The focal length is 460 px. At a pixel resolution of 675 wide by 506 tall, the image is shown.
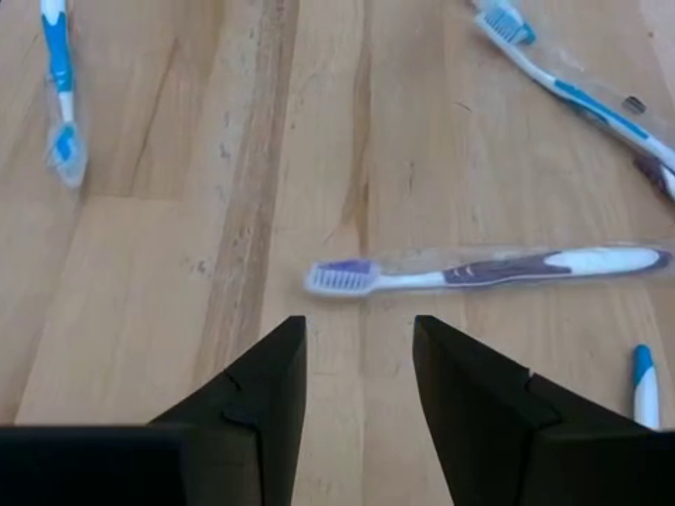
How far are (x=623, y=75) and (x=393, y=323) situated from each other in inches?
8.98

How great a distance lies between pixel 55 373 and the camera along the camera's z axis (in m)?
0.184

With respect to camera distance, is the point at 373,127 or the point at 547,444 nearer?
the point at 547,444

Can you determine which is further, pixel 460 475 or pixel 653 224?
pixel 653 224

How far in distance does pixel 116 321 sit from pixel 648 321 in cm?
24.8

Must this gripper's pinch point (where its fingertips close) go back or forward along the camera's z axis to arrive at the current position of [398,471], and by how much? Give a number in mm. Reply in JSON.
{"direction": "forward", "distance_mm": 73}

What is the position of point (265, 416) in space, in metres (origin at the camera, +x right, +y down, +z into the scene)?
(-0.010, 0.022, 0.060)

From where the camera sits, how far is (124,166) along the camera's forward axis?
0.754 ft

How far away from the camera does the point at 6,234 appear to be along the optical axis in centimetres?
20.7

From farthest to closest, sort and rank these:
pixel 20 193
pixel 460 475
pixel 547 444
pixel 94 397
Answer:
pixel 20 193
pixel 94 397
pixel 460 475
pixel 547 444

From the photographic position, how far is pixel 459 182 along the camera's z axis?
0.246m

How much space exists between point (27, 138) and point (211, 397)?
9.30 inches

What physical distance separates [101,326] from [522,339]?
0.620ft

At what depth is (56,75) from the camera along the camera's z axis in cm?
24.2

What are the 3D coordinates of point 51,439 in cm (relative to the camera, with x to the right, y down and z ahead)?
(-2.2, 1.4, 3.3)

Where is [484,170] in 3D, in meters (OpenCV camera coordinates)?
(0.079, -0.045, 0.251)

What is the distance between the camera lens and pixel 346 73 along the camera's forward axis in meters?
0.272

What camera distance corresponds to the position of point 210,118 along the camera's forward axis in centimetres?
24.8

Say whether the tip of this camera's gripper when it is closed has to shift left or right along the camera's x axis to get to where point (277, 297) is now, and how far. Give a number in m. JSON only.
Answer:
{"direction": "left", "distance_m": 0.033}

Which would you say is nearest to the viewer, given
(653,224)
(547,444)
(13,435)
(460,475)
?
(13,435)

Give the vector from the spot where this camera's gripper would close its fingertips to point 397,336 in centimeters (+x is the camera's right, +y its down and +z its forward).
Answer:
(2.1, 1.8, 9.7)

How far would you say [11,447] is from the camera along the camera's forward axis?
0.110 ft

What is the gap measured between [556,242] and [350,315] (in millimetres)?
114

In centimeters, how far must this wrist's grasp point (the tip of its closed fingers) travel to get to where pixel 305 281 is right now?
10.4

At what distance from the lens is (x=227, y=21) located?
0.924 ft

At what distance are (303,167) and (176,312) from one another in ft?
0.322
